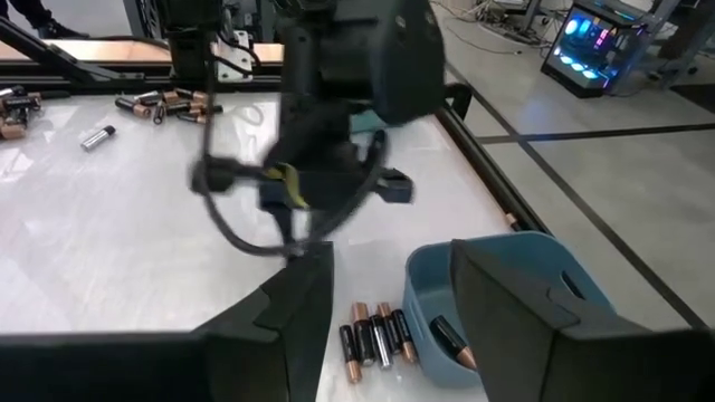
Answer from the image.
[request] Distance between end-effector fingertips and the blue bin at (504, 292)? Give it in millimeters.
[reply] Around 41 mm.
